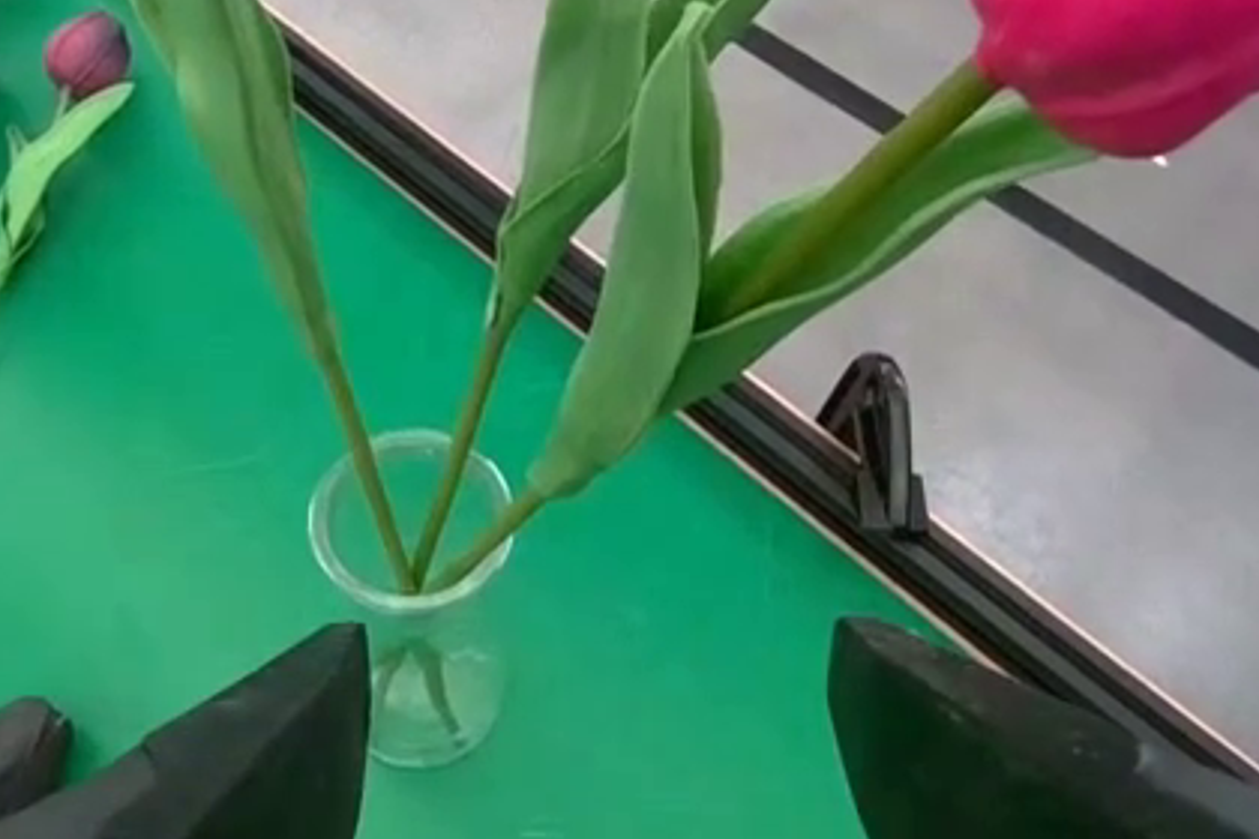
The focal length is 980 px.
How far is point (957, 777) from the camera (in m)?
0.081
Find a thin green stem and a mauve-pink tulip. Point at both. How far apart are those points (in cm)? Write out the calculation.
Thin green stem: pixel (966, 91), depth: about 9.8 cm
Mauve-pink tulip: pixel (1134, 55), depth: about 8.6 cm
Gap in the image plane: about 0.9 cm
Depth gap = 9.8 - 8.6 = 1.2 cm
Total distance = sqrt(gap in the image plane^2 + depth gap^2) = sqrt(0.9^2 + 1.2^2) = 1.5 cm
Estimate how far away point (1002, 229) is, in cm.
158.1
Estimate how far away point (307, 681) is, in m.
0.088
